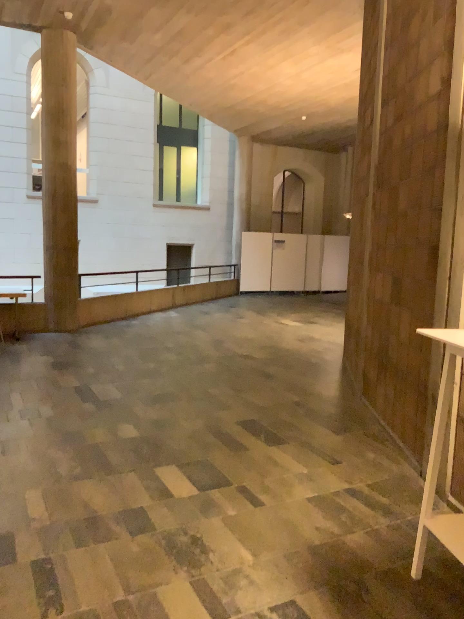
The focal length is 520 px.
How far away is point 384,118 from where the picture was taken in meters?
4.58

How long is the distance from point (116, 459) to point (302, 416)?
1773 millimetres

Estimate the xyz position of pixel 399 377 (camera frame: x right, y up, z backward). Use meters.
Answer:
(1.28, -0.54, -4.00)

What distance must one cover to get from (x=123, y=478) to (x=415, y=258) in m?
2.53

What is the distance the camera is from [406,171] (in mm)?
4020

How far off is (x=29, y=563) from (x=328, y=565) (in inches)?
56.3

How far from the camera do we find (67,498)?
3082 millimetres

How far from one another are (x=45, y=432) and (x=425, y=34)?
4116 mm

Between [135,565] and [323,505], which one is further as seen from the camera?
[323,505]

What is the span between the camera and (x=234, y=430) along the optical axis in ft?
14.0

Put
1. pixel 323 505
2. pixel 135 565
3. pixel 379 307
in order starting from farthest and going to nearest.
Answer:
pixel 379 307 > pixel 323 505 > pixel 135 565

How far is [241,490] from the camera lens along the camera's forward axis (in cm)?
326

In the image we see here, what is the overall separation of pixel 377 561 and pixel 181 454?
5.37ft

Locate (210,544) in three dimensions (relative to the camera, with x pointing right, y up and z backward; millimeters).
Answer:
(-117, -1214, -2658)

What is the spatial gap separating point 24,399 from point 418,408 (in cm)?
352

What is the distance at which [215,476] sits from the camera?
11.3 feet

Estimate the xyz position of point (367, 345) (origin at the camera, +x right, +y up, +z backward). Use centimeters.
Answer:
(129, -37, -498)

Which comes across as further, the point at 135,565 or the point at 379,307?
the point at 379,307

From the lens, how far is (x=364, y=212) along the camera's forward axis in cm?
498

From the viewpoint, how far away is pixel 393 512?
10.0ft

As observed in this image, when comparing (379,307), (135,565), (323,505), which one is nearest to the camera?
(135,565)

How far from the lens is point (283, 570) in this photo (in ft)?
8.07
